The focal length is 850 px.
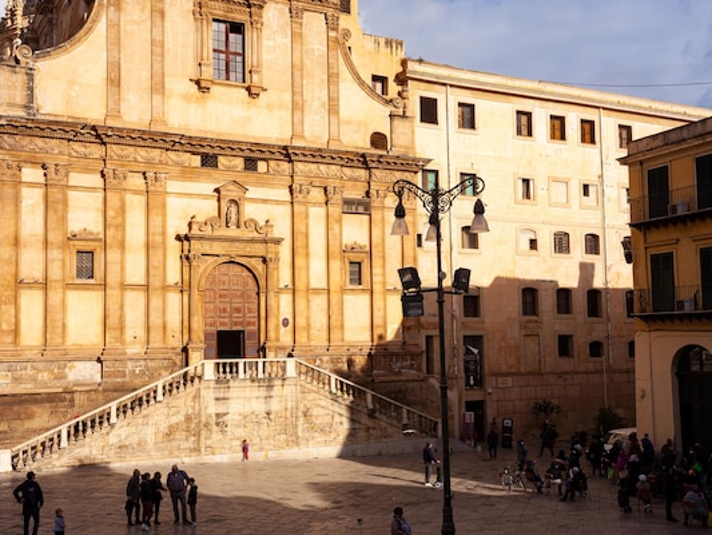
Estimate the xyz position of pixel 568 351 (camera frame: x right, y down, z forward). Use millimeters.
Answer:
(11174, 4395, 45180)

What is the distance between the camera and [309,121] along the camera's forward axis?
1501 inches

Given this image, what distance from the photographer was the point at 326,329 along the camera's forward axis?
123ft

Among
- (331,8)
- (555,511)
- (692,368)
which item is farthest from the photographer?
(331,8)

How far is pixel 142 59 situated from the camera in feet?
114

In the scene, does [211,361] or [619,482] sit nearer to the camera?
[619,482]

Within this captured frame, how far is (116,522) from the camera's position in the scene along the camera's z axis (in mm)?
21925

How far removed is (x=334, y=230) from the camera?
38.0 metres

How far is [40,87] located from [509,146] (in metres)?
23.3

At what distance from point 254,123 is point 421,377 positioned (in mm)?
13609

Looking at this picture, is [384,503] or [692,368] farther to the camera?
[692,368]

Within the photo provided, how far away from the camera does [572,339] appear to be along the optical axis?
4515 cm

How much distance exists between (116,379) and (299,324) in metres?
8.16

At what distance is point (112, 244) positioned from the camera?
1312 inches

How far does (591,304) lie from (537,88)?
38.6ft

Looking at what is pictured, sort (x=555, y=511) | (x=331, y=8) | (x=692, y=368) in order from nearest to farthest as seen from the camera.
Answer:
(x=555, y=511) < (x=692, y=368) < (x=331, y=8)

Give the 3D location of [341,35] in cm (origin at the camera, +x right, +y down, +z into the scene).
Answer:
(-68, -1070, 3937)

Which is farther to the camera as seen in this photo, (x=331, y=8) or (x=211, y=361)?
(x=331, y=8)

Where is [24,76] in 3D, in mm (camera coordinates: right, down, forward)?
(-12712, -7306, 32400)

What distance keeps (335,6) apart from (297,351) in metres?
15.8

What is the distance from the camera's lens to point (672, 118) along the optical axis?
49.4 meters

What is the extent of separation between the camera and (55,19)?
42932 mm

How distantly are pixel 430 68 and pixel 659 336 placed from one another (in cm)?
1805
